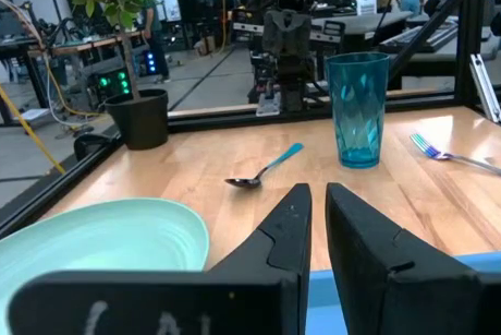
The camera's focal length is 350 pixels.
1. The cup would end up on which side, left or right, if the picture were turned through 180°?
Left
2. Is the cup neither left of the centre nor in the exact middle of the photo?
Yes
